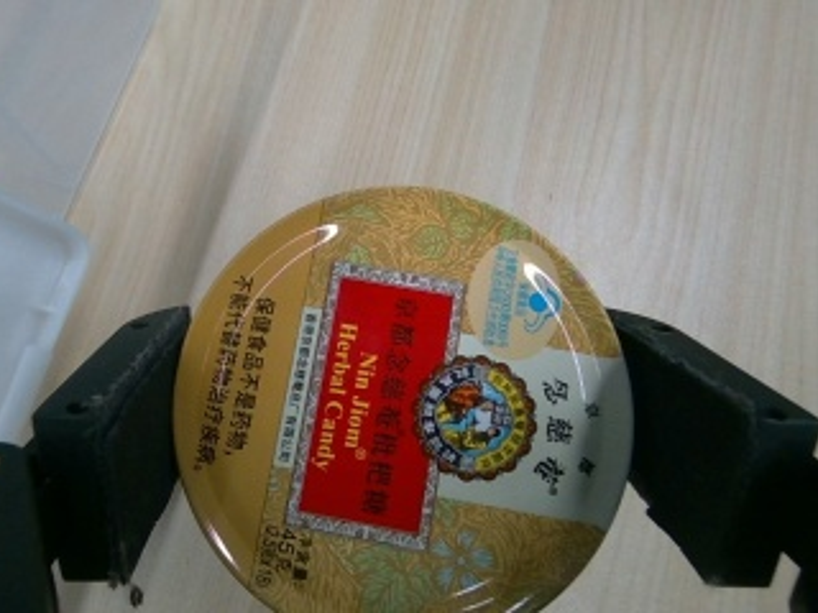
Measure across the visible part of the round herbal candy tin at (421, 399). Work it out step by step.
Actual size: about 6.6 cm
Edges: (177, 399), (630, 399)
Size in the image = 630 - 177 = 453 px
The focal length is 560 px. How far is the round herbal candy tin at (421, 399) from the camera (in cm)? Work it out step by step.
Depth = focal length * actual size / size in the image = 560 * 6.6 / 453 = 8.2 cm
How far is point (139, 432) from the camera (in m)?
0.074
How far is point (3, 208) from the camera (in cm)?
10.4
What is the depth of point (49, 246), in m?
0.110
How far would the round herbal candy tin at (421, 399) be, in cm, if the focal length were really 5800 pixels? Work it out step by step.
Depth = focal length * actual size / size in the image = 5800 * 6.6 / 453 = 84.5 cm
